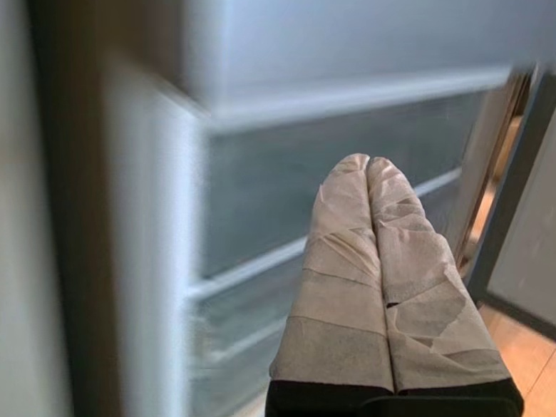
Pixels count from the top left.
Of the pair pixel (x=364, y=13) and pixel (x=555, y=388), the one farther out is pixel (x=555, y=388).
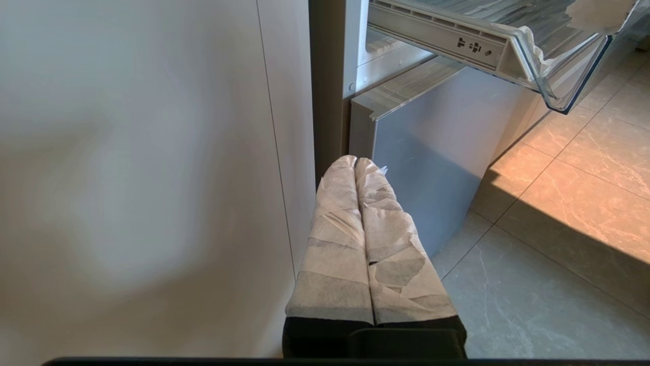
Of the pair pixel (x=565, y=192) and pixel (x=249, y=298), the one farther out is pixel (x=565, y=192).
